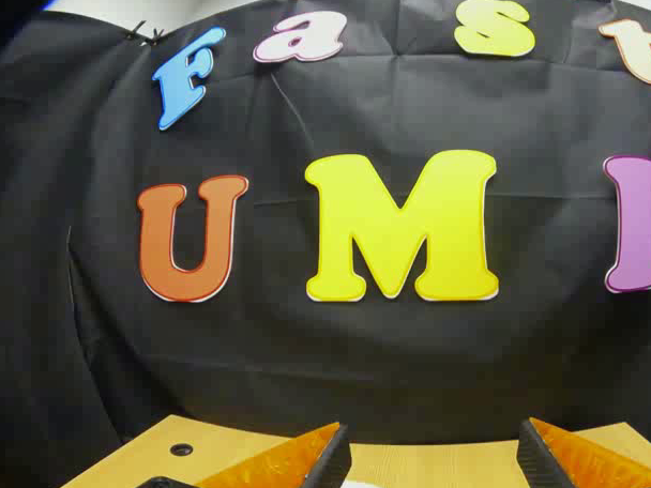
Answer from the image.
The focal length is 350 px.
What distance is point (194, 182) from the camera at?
~0.701m

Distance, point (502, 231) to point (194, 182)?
~0.626m

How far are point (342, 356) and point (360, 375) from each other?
~0.048m

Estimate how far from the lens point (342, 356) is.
~0.559m

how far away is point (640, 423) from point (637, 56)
~0.941m

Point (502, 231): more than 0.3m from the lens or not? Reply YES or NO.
YES

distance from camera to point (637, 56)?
~0.406m

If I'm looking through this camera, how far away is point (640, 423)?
~0.350m

